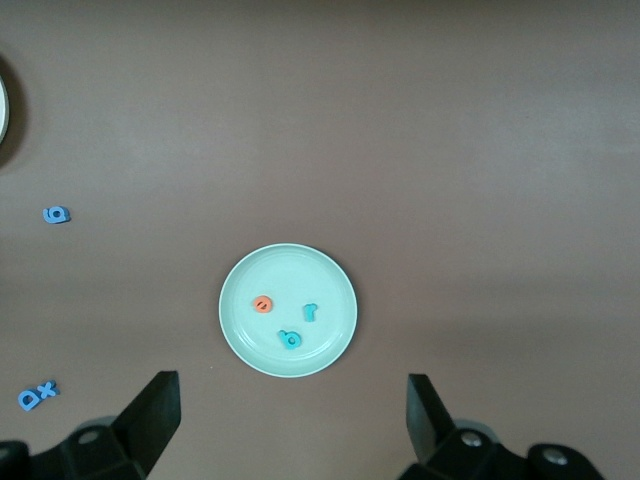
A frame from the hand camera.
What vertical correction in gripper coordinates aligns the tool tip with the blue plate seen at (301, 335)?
down: 0.127 metres
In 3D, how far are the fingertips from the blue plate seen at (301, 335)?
0.419 metres
